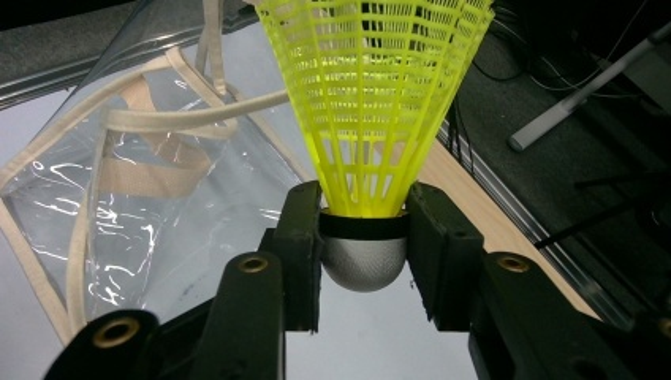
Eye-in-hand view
**Give me the range from the camera to the spot at pixel <595, 170>. I need it in centimeters.**
135.8 cm

**Is the spot at pixel <16, 231> more than 60 cm from where the picture was taken? Yes or no?**
no

**Give the range difference of the spot at pixel <255, 83> relative to the spot at pixel <125, 184>. I need it in centimeters.**
16.7 cm

**Which one is less deep in the scene, the spot at pixel <228, 70> or the spot at pixel <114, 176>?**
the spot at pixel <114, 176>

**I want to know how far the spot at pixel <499, 168> is from the camera. I need it in centimeters.**
127.2 cm

**how far apart the spot at pixel <16, 231> and the spot at pixel <228, 70>
I need it in centimeters.**
25.8 cm

